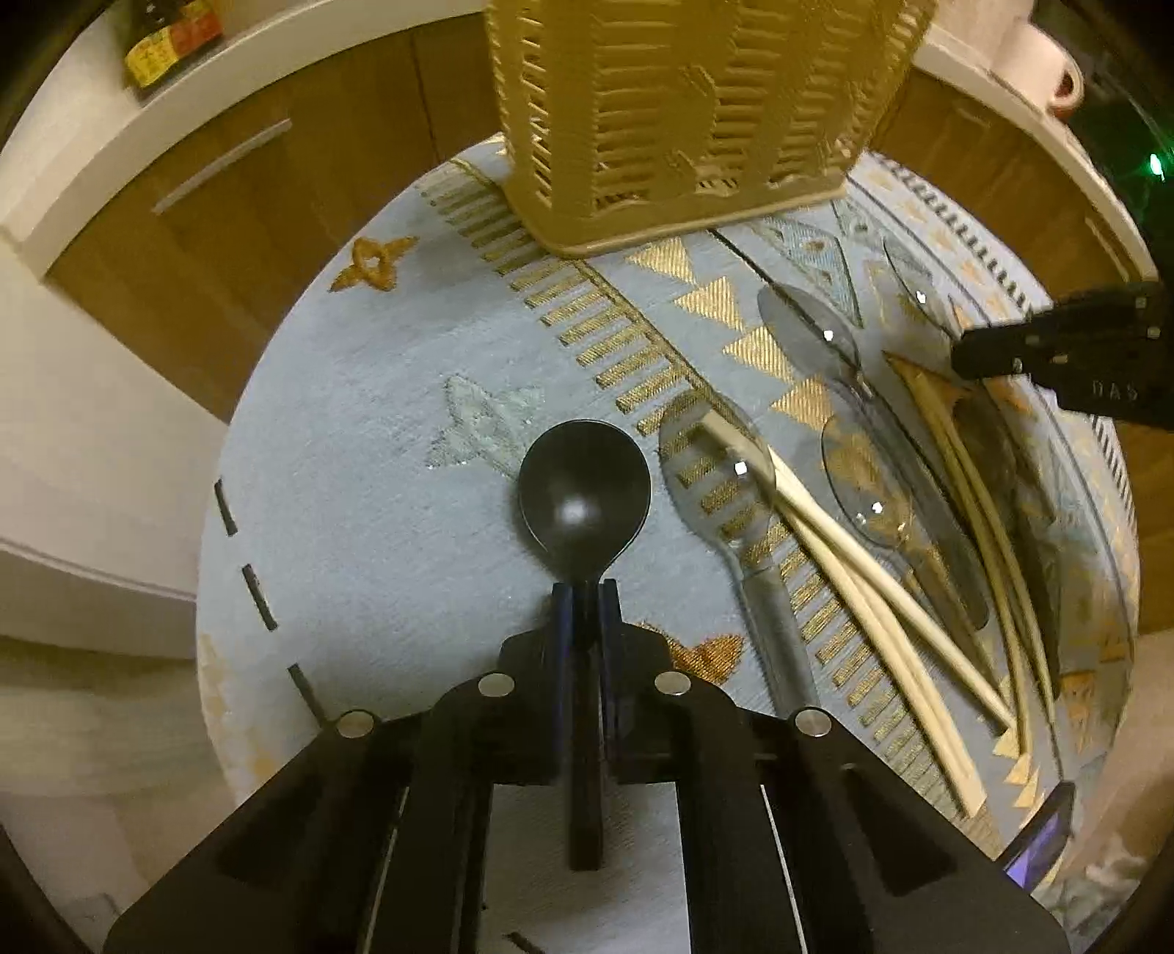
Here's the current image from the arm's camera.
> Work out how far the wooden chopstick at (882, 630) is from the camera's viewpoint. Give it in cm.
About 12.6 centimeters.
